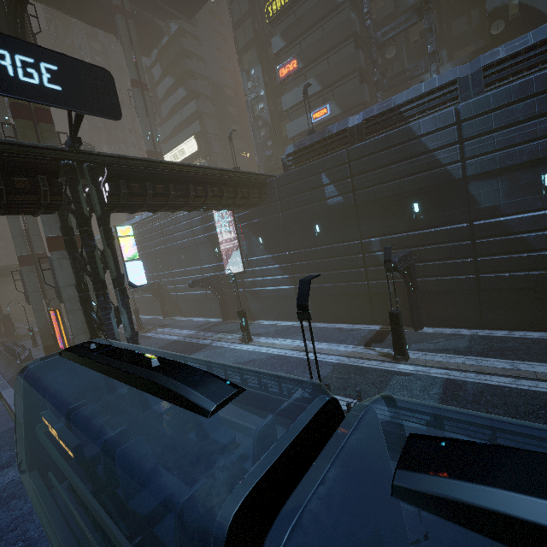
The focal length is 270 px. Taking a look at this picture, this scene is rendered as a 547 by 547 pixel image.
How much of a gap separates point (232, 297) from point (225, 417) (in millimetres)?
22542

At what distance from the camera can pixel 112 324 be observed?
42.9 ft

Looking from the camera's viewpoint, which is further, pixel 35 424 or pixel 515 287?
pixel 515 287

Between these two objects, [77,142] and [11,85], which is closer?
[11,85]

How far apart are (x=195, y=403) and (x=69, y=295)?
21467 millimetres

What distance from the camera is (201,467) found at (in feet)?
15.5

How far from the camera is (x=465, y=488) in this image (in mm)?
1583

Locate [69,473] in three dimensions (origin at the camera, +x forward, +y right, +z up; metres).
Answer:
(4.54, -3.38, -3.33)

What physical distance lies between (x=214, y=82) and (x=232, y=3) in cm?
1238

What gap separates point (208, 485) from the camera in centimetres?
308

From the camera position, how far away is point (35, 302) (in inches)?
1041

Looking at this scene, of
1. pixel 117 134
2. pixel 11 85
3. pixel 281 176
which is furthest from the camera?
pixel 117 134

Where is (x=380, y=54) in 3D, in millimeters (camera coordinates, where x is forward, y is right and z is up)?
(26344, 10332, 21116)

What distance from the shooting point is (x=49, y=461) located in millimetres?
7219

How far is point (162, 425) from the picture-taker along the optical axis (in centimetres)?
594

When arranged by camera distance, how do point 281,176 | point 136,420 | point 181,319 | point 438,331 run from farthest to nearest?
1. point 181,319
2. point 281,176
3. point 438,331
4. point 136,420

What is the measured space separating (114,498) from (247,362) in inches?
445

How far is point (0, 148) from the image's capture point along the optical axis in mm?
10172

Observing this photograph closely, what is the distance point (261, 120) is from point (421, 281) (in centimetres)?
2860

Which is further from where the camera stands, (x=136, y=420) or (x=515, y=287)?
(x=515, y=287)

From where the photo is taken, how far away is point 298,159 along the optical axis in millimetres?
20406

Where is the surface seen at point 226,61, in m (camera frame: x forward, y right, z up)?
(47.69, -8.12, 36.88)

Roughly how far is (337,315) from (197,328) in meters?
14.1
